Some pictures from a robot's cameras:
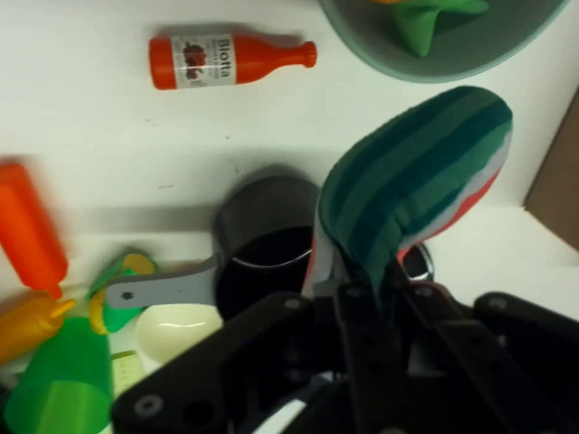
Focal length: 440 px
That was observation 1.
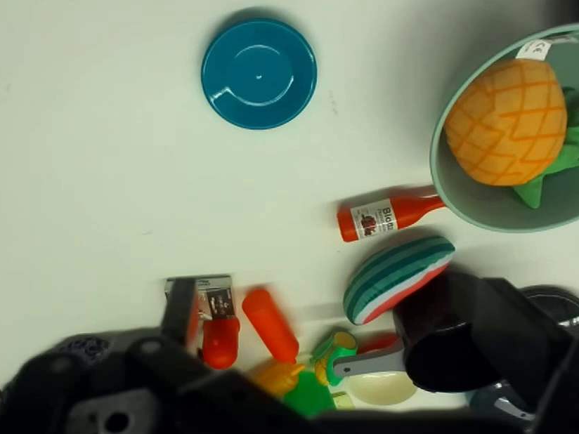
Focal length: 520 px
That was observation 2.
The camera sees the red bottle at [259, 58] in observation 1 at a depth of 11.3 in.
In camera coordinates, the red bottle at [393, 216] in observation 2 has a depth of 19.9 in.
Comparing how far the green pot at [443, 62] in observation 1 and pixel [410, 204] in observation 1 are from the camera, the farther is the green pot at [443, 62] in observation 1.
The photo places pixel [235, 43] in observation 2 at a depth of 17.1 in.
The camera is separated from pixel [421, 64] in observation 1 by 10.3 in.
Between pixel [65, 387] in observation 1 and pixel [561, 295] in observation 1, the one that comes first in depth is pixel [65, 387] in observation 1.
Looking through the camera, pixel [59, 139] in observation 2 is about 19.0 in away.
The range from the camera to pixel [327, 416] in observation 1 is 3.4 in.
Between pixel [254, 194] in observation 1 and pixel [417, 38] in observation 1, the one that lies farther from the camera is pixel [254, 194] in observation 1.
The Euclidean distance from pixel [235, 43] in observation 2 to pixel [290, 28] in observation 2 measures 1.8 in.
